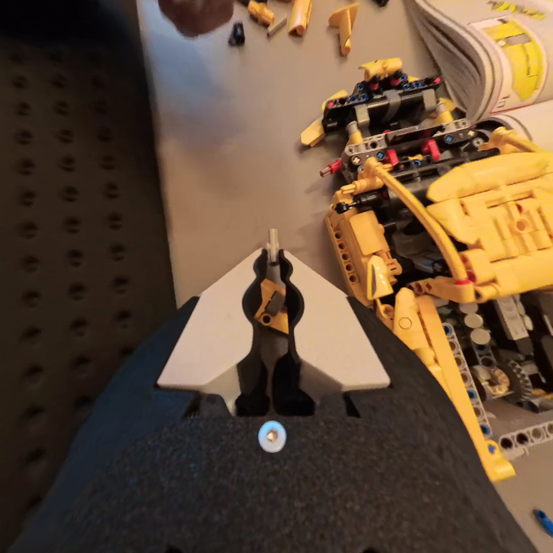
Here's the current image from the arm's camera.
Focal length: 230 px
Could you work out the distance between pixel (56, 95) and the car near (448, 239)? (in cm) Tell me briefly.
25.8 cm or so.

Is distance camera to the car near (448, 239) smaller than 4.6 cm?
Nope.

Hey, which is nearer the camera, the small grey pin near (273, 243) or pixel (261, 66)? Tell me briefly.
I'd say the small grey pin near (273, 243).

camera to the small yellow sub-assembly near (274, 308) distance pls
(in cm) Tell me briefly.
The small yellow sub-assembly near (274, 308) sits about 14.7 cm away.

In this picture, how far from the camera is the booklet near (493, 45)? (in cm) Tell me briefly.
16.2 cm from the camera.

Say whether pixel (299, 538) sits closer to the lens than pixel (409, 152) does.
Yep.

